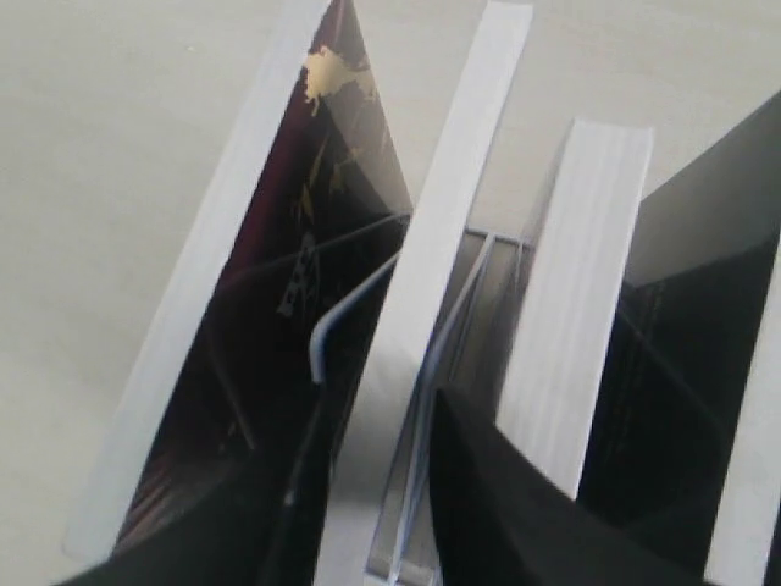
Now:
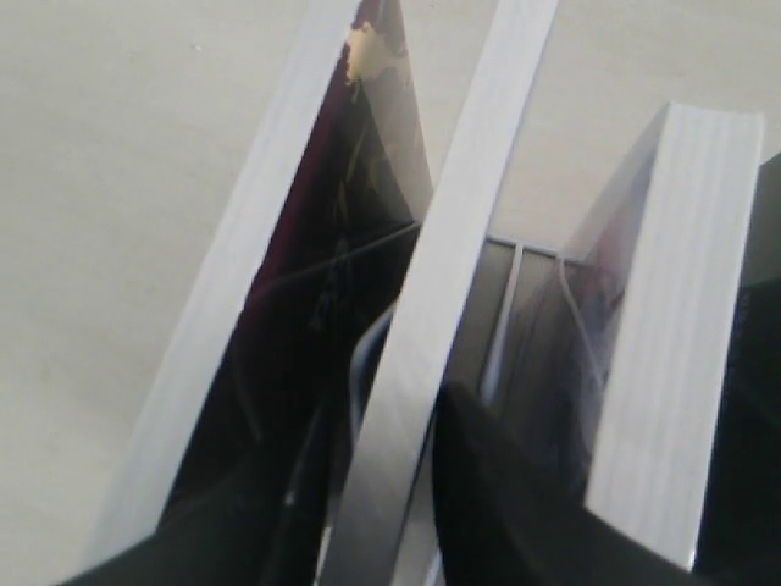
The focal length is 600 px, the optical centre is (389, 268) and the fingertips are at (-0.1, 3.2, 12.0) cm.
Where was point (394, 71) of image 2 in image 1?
[355, 84]
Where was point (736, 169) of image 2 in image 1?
[626, 179]
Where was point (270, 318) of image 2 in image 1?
[240, 304]
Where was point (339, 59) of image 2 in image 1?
[297, 81]
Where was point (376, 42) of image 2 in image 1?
[335, 61]
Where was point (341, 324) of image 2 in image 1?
[309, 309]
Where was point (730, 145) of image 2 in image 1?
[623, 158]
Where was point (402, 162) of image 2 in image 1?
[369, 163]
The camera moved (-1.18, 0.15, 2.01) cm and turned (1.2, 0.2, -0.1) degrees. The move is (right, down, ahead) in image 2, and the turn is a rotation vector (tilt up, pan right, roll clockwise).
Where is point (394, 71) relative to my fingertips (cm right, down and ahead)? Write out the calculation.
In image 1: (355, 84)
Lens distortion: small
Corrected for the turn = (355, 84) rotated by (-1.2, -0.2, 0.1) degrees = (353, 98)
Parallax in x = 353 - 394 = -41 px
Pixels from centre = 353 - 389 = -36 px
Depth = (focal length * move right - pixels from centre * move ahead) / parallax = (600 * (-1.18) - (-36) * 2.01) / (-41) = (-708 - (-72.36)) / (-41) = -635.64 / (-41) = 15.5 cm
Right of the camera = (x - centre x) * depth / focal length = (394 - 389) * 15.5 / 600 = 0.1 cm
Down from the camera = (y - centre y) * depth / focal length = (71 - 268) * 15.5 / 600 = -5.1 cm
Offset = (right, down, depth) - fingertips = (0.1, -5.1, 15.5) - (-0.1, 3.2, 12.0) = (0.2, -8.3, 3.5) cm
Would closing now pinch that exact spot? no
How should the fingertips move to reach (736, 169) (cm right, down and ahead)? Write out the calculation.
In image 1: (626, 179)
Lens distortion: small
Corrected for the turn = (626, 179) rotated by (-1.2, -0.2, 0.1) degrees = (623, 192)
Parallax in x = 623 - 736 = -113 px
Pixels from centre = 623 - 389 = 234 px
Depth = (focal length * move right - pixels from centre * move ahead) / parallax = (600 * (-1.18) - 234 * 2.01) / (-113) = (-708 - 470.34) / (-113) = -1178.34 / (-113) = 10.4 cm
Right of the camera = (x - centre x) * depth / focal length = (736 - 389) * 10.4 / 600 = 6.0 cm
Down from the camera = (y - centre y) * depth / focal length = (169 - 268) * 10.4 / 600 = -1.7 cm
Offset = (right, down, depth) - fingertips = (6.0, -1.7, 10.4) - (-0.1, 3.2, 12.0) = (6.1, -4.9, -1.6) cm
Would closing now pinch that exact spot? no
